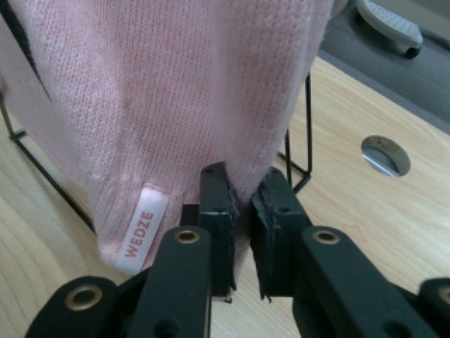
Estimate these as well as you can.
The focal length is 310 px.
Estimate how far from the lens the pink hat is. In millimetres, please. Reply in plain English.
The camera depth at the pink hat is 113 mm.

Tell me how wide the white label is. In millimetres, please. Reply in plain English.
The white label is approximately 13 mm in width.

